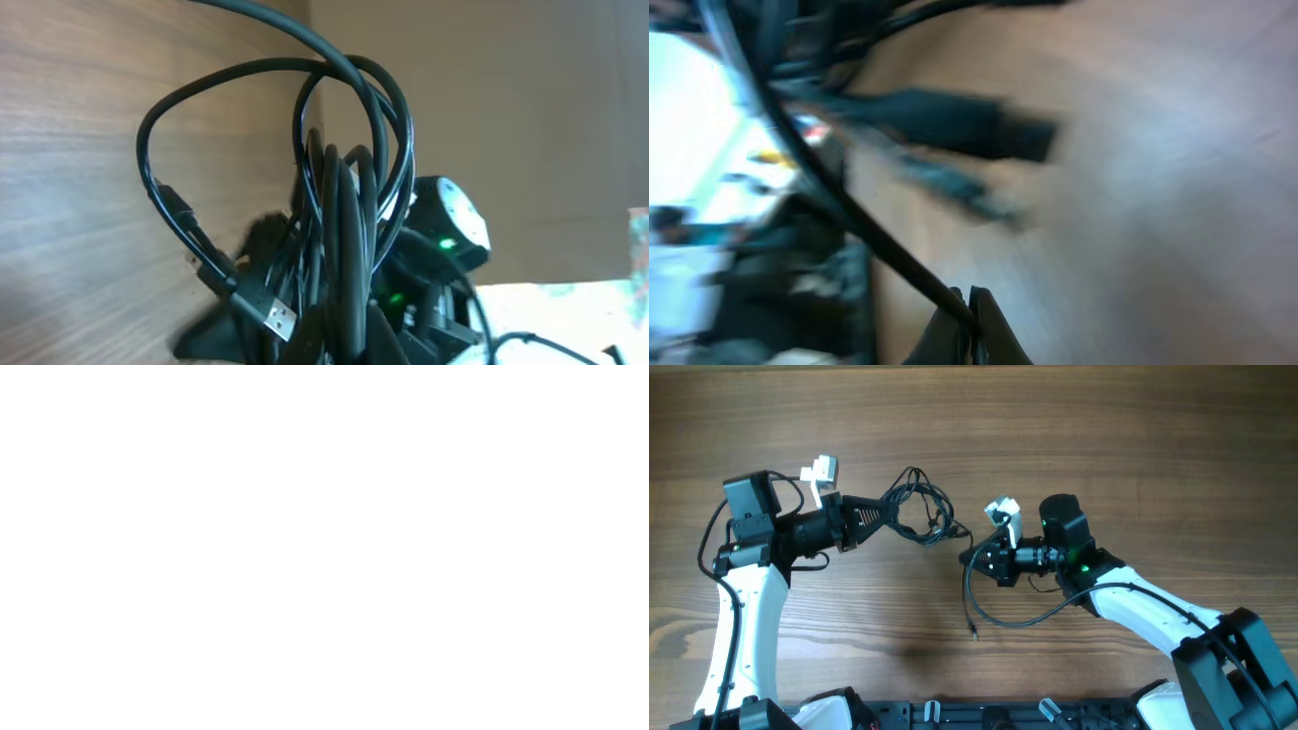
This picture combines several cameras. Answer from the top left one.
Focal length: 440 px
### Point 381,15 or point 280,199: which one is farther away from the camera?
Point 381,15.

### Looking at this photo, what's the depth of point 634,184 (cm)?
89.7cm.

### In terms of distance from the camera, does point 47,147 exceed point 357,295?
Yes.

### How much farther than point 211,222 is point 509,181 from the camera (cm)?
43.2cm.

